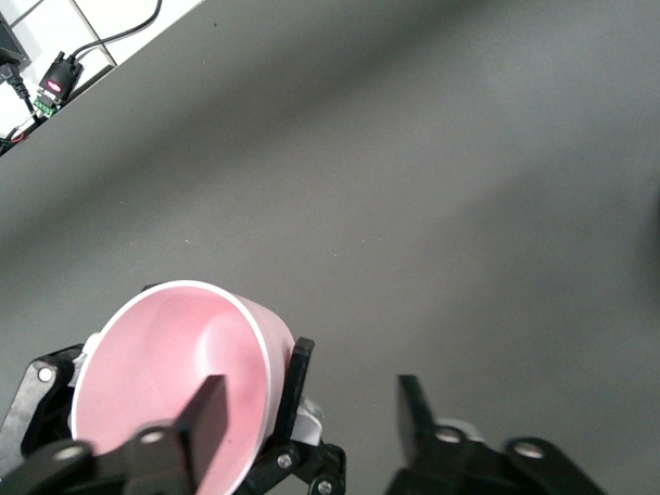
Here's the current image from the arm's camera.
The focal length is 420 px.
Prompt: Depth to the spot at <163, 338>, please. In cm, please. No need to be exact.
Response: 20cm.

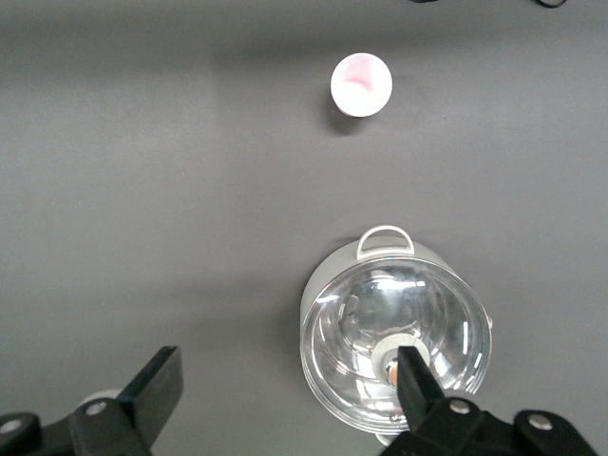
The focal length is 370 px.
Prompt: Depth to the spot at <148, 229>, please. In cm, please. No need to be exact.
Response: 58cm.

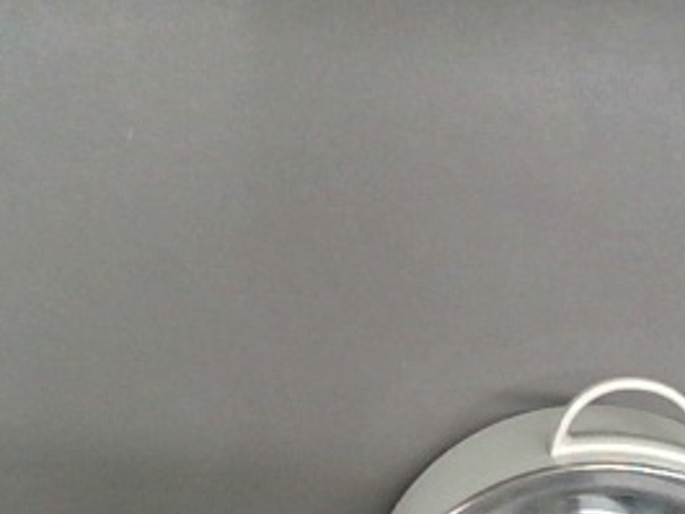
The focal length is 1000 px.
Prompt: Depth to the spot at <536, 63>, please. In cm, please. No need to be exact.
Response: 56cm.

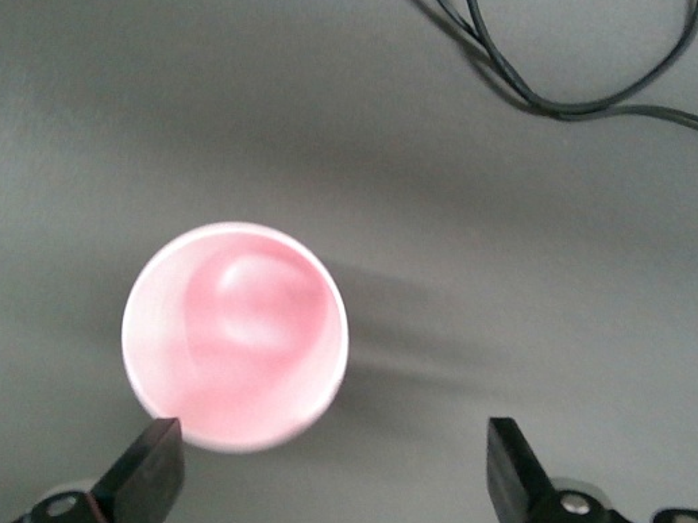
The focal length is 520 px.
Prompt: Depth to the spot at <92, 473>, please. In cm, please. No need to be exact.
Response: 26cm.

